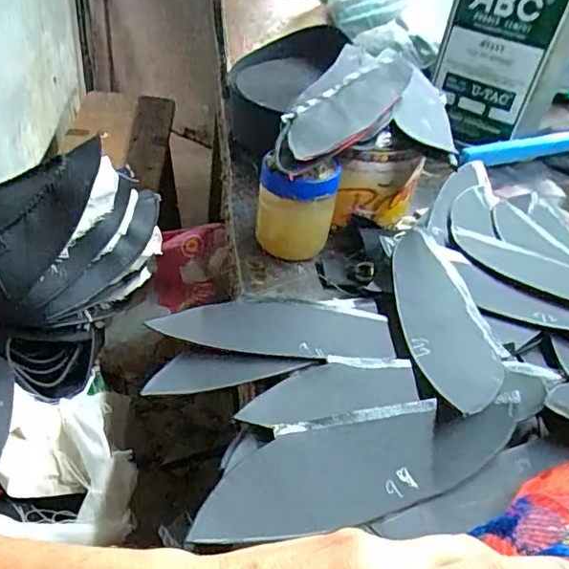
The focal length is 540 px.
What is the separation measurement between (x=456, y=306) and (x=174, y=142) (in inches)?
82.23

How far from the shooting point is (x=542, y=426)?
0.40 m

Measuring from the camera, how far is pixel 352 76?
23.37 inches

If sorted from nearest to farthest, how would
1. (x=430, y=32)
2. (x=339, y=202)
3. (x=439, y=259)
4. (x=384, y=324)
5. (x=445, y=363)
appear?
(x=445, y=363)
(x=384, y=324)
(x=439, y=259)
(x=339, y=202)
(x=430, y=32)

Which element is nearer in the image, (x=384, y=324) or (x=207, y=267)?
(x=384, y=324)

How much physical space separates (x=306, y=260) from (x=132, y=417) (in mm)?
324

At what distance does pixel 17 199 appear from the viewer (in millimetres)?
589

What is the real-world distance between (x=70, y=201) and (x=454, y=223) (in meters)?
0.39

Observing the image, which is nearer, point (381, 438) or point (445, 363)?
point (381, 438)

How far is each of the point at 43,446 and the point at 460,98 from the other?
71.9 centimetres

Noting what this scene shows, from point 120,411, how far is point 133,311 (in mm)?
179

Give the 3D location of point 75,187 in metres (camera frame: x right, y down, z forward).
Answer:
(-0.225, -0.102, 0.574)

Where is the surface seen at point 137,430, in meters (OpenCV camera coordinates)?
(-0.195, 0.194, 0.683)

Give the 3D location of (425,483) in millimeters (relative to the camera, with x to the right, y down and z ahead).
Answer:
(88, 126, 338)

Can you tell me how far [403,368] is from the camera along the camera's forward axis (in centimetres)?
40.2

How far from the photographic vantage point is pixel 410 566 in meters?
0.18

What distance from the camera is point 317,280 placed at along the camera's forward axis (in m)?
0.54

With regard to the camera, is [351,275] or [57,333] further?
[57,333]

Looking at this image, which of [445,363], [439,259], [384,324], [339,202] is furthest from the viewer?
[339,202]

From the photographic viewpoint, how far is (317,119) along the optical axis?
543 mm

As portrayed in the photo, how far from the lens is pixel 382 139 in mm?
545

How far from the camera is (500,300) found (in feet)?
1.55

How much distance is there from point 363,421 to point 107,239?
39.7cm
